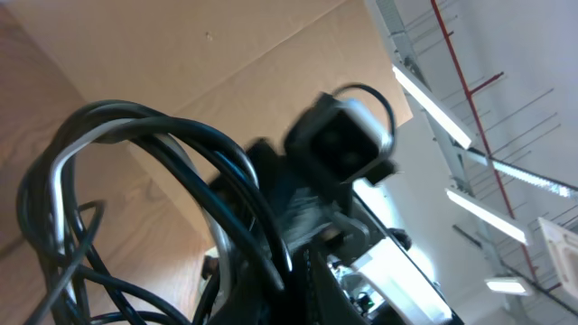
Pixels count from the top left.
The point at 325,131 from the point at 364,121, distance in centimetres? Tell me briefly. I get 2.4 cm.
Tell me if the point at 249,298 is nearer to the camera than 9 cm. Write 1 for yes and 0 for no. 1
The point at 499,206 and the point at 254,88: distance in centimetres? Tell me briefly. It's about 444.4 cm.
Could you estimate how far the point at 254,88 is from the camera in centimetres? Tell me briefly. I'd say 82.2 cm.
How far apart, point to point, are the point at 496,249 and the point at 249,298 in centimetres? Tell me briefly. roughly 544.6 cm
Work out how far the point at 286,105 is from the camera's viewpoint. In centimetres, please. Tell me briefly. Its depth is about 85.1 cm.
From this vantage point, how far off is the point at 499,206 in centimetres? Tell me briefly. About 401.3 cm.
